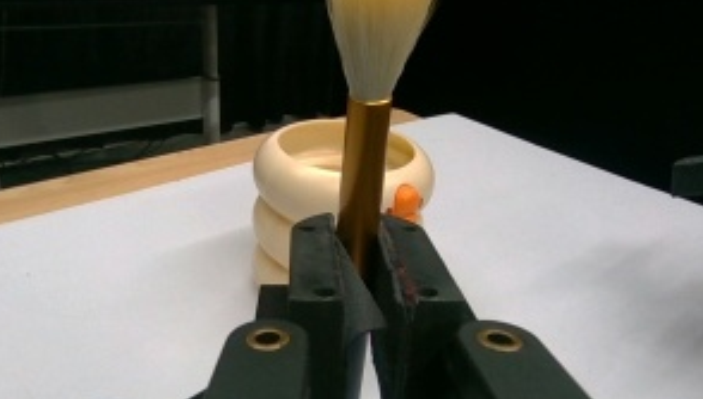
The makeup brush at (364, 149) is less than 20 centimetres from camera, true?
=> yes
The point at (139, 146) is less than 500 centimetres from camera, true?
=> yes
The point at (687, 170) is less than 24 centimetres from camera, true?
=> no
The point at (307, 103) is less than 100 centimetres from camera, true?
=> no
The point at (15, 63) is less than 290 centimetres from camera, true?
=> yes
The point at (125, 201) is less than 30 centimetres from camera, true?
=> no
The point at (70, 237) and the point at (211, 82): which of them is farther from the lens? Use a full sentence.
=> Of the point at (70, 237) and the point at (211, 82), the one with the larger depth is the point at (211, 82).
What's the as-the-crow-flies distance from the point at (211, 82) to the makeup brush at (364, 149)? Use a full sentence.
=> In the real scene, the point at (211, 82) and the makeup brush at (364, 149) are separated by 182.2 centimetres, point to point.
